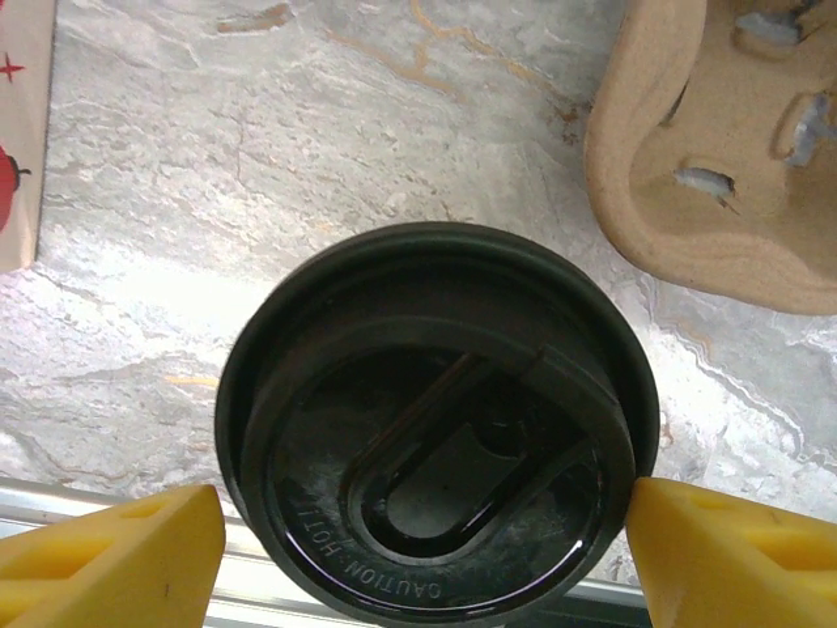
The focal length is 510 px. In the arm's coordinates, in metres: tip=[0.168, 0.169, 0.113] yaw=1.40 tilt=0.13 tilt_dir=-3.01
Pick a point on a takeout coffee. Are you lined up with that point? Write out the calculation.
Takeout coffee: pixel (430, 419)
Where the gripper would land: (426, 508)
Offset right in the picture ≈ 0.001 m
Offset up in the picture ≈ 0.022 m
Picture right, in the arm's axes = (cos(yaw), sin(yaw)) = (cos(1.40), sin(1.40)) = (0.170, 0.985)
Picture up, in the arm's axes = (-sin(yaw), cos(yaw)) = (-0.985, 0.170)
Move = offset right × picture right + offset up × picture up = 0.001 × (0.170, 0.985) + 0.022 × (-0.985, 0.170) = (-0.021, 0.005) m
Goal = tip + move = (0.168, 0.169) + (-0.021, 0.005) = (0.147, 0.174) m
Length of the move = √((-0.021)² + 0.005²) = 0.022 m
Lined up (within 0.02 m)? 0.022 ≥ 0.02, so no
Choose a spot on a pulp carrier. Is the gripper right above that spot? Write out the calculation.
Pulp carrier: pixel (733, 144)
Where the gripper would land: (426, 508)
Offset right in the picture ≈ 0.099 m
Offset up in the picture ≈ 0.063 m
Picture right, in the arm's axes = (cos(yaw), sin(yaw)) = (cos(1.40), sin(1.40)) = (0.170, 0.985)
Picture up, in the arm's axes = (-sin(yaw), cos(yaw)) = (-0.985, 0.170)
Move = offset right × picture right + offset up × picture up = 0.099 × (0.170, 0.985) + 0.063 × (-0.985, 0.170) = (-0.045, 0.108) m
Goal = tip + move = (0.168, 0.169) + (-0.045, 0.108) = (0.123, 0.277) m
Length of the move = √((-0.045)² + 0.108²) = 0.117 m
Lined up (within 0.02 m)? 0.117 ≥ 0.02, so no
